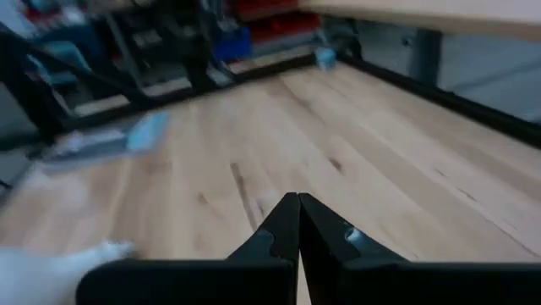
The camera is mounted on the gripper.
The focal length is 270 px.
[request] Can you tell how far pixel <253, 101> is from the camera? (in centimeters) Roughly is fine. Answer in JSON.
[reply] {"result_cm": 60}
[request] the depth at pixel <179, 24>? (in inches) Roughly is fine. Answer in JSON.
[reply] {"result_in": 18}
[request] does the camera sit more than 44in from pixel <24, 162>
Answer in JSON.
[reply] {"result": false}
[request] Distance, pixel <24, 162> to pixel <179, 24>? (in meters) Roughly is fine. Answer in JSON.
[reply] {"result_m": 0.42}
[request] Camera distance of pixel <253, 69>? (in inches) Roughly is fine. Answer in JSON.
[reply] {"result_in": 29}
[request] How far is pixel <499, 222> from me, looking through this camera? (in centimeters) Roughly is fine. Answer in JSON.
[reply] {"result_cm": 26}
